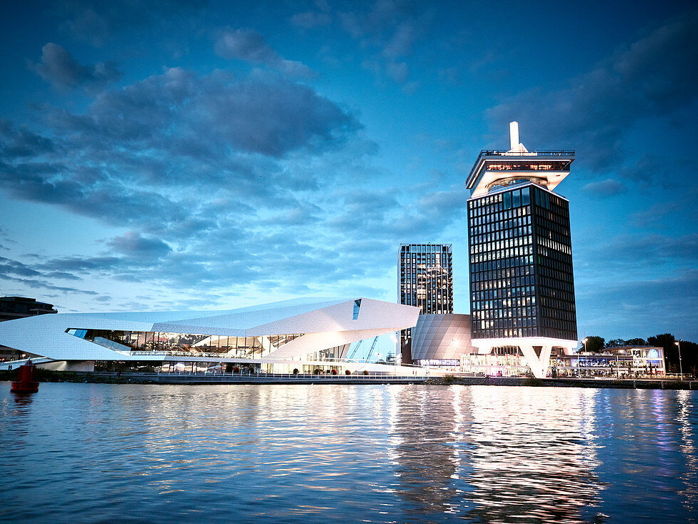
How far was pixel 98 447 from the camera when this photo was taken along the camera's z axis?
15347 millimetres

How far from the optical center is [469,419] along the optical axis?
26803 millimetres

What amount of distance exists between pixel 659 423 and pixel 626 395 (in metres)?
42.2

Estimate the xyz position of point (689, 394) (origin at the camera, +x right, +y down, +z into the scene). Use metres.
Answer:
(48.12, 18.78, 72.40)

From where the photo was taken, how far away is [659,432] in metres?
22.9

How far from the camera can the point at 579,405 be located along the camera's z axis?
41.9 metres

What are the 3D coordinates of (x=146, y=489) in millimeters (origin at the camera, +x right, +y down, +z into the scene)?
(-4031, 4541, 10147)

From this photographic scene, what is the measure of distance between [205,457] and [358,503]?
6258 mm

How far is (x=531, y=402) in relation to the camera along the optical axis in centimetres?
4625

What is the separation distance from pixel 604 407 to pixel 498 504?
35686 millimetres

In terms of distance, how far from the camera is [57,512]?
27.6 feet

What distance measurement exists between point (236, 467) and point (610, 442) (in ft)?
46.1

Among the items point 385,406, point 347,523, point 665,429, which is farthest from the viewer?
point 385,406

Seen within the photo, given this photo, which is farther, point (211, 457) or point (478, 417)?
point (478, 417)

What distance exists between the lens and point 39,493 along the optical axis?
9.63 meters

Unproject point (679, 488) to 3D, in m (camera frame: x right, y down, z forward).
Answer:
(7.27, 4.99, 11.24)

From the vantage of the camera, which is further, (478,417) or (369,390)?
(369,390)

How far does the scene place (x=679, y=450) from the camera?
56.3 ft

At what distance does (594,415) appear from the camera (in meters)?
31.3

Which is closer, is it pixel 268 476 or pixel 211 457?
pixel 268 476

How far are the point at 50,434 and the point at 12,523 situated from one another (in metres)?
11.6

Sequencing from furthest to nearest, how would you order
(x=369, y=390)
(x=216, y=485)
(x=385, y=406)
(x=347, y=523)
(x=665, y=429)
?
(x=369, y=390) → (x=385, y=406) → (x=665, y=429) → (x=216, y=485) → (x=347, y=523)

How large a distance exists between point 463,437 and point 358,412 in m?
11.6
